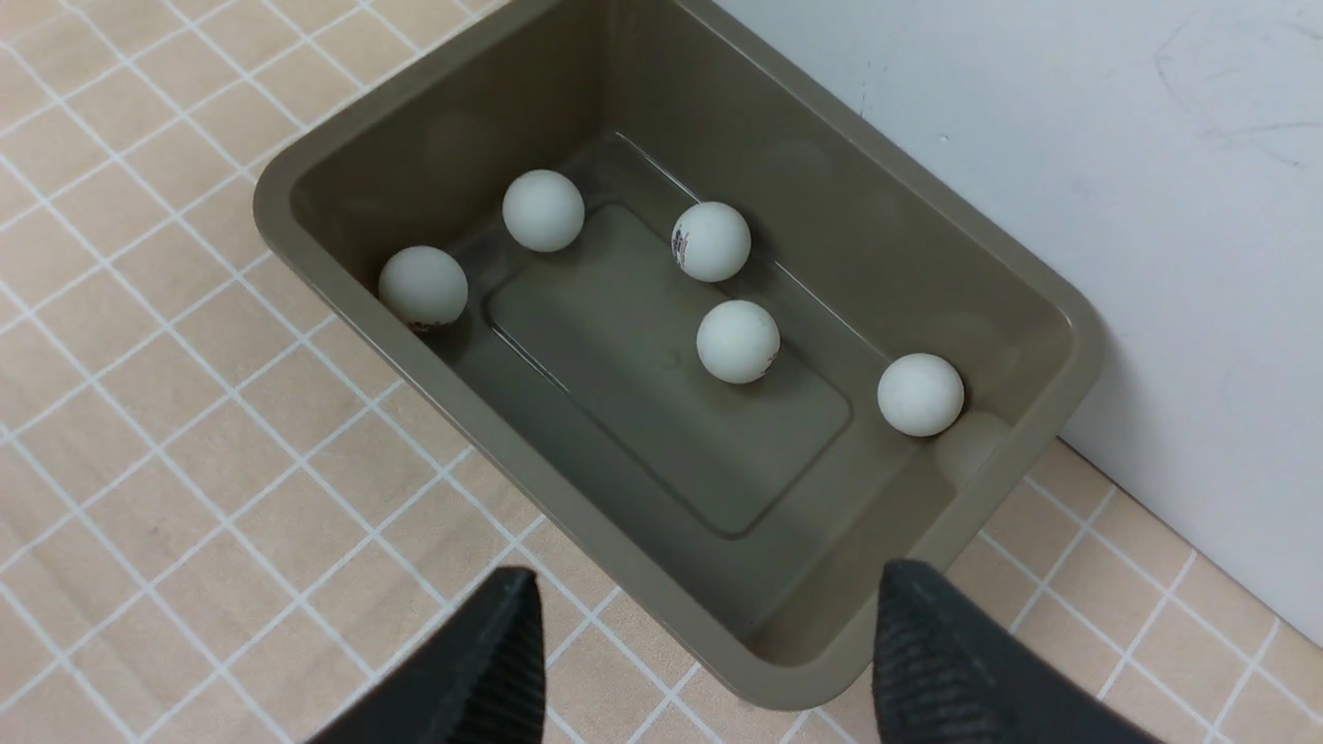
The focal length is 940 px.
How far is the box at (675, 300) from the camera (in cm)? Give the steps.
Real size ≈ 30.8 cm
Edge pixels: (401, 72), (967, 543)
Size in the image = √((967 − 401)² + (543 − 72)²) = 736 px
Depth = focal length × real size / size in the image = 940 × 30.8 / 736 = 39.3 cm
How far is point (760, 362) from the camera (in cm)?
44.5
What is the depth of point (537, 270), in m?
0.480
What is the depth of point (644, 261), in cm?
48.9
